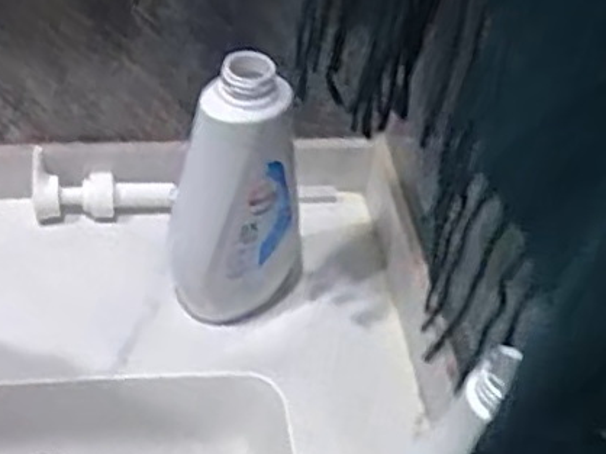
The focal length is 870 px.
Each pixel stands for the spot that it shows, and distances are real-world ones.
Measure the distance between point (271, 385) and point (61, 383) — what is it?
14.6cm

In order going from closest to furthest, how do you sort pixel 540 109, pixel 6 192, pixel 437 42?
1. pixel 540 109
2. pixel 437 42
3. pixel 6 192

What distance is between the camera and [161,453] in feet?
1.998

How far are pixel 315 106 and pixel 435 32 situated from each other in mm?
154

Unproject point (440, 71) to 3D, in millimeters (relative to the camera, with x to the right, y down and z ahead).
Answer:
(85, -97, 572)

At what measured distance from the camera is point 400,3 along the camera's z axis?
0.530 meters

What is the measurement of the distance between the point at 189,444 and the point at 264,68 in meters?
0.271

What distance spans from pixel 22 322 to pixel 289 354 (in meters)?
0.202

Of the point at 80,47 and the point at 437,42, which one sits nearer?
the point at 437,42

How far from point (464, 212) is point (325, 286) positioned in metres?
0.260

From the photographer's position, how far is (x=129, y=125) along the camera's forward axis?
2.193 feet

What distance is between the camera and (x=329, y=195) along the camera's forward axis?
2.419 feet

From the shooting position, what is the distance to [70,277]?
2.158 feet

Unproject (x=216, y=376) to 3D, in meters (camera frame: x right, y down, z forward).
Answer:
(-0.060, 0.104, 0.598)

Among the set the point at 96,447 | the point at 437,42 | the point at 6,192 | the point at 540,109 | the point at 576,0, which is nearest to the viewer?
the point at 540,109

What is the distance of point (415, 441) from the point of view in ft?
1.947

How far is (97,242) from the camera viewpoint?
2.212ft

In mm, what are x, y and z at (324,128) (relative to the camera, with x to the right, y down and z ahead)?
(15, -76, 694)

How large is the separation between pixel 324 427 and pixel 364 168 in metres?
0.221

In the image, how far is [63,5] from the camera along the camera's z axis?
0.592 meters

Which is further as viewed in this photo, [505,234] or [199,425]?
[199,425]

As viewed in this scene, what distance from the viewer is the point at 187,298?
24.67 inches

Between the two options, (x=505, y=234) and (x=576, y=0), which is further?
(x=576, y=0)
